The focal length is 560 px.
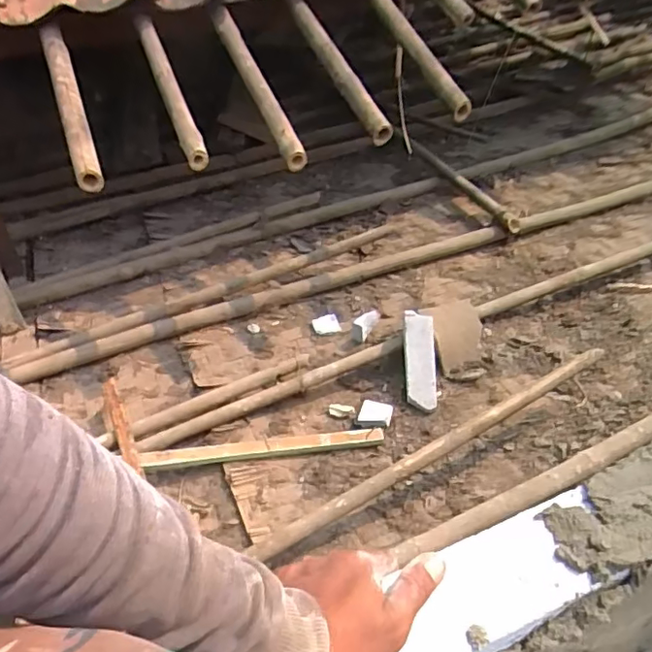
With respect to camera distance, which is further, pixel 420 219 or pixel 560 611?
pixel 420 219

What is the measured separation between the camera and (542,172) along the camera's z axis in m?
2.38

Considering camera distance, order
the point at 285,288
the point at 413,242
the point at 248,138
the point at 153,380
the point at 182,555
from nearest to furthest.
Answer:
the point at 182,555 < the point at 153,380 < the point at 285,288 < the point at 413,242 < the point at 248,138

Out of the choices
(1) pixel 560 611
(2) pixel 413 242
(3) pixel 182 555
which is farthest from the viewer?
(2) pixel 413 242

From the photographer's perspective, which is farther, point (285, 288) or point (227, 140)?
point (227, 140)

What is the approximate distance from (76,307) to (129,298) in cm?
17.1

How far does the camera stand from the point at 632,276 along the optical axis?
185.6cm

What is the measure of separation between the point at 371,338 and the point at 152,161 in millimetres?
1489

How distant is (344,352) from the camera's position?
1.65 meters

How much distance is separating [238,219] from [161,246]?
29.6 cm

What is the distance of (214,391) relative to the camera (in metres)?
1.47

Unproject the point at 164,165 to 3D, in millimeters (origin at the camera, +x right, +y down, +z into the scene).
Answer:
(-721, -716, 2514)

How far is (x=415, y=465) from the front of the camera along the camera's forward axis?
120.2cm

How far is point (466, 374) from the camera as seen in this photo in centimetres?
154.0

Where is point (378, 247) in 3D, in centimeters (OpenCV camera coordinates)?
(18.7, -27.6, 199.4)

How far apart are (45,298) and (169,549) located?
1.81 meters

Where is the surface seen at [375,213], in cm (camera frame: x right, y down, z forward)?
(19.2, -43.0, 216.3)

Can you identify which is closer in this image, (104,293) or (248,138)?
(104,293)

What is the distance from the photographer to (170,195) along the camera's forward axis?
231.3 centimetres

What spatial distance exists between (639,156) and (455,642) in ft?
8.61

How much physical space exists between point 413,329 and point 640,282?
85.4 cm

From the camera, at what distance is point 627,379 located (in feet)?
4.88

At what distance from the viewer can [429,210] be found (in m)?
2.16
